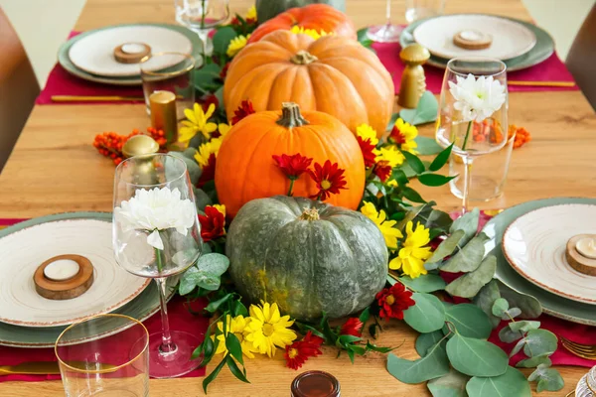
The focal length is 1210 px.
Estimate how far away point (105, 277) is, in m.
1.394
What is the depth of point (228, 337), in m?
1.292
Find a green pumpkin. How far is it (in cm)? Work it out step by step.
Position in the image: (307, 257)
Endpoints: (227, 239), (386, 273)
Size in the image = √((386 − 227)² + (273 − 239)²) = 163 px
Real size ≈ 17.7 cm
Depth = focal length × real size ÷ size in the image = 1210 × 17.7 ÷ 163 = 131.4 cm
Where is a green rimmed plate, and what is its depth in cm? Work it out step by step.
Position in the image: (511, 64)
Endpoints: (399, 42), (552, 50)
Size in the image = √((552 − 399)² + (50 − 42)²) = 153 px
Real size ≈ 23.8 cm
Depth = focal length × real size ÷ size in the image = 1210 × 23.8 ÷ 153 = 188.2 cm
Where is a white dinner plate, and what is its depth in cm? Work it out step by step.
Position in the image: (114, 37)
Endpoints: (70, 58), (188, 38)
Size in the image = √((188 − 70)² + (58 − 38)²) = 120 px
Real size ≈ 19.2 cm
Depth = focal length × real size ÷ size in the image = 1210 × 19.2 ÷ 120 = 193.6 cm
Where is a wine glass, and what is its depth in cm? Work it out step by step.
Position in the image: (158, 243)
Endpoints: (148, 156), (174, 376)
Size in the image = √((174 − 148)² + (376 − 156)²) = 222 px
Real size ≈ 22.8 cm
Depth = focal length × real size ÷ size in the image = 1210 × 22.8 ÷ 222 = 124.3 cm
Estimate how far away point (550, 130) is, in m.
1.703
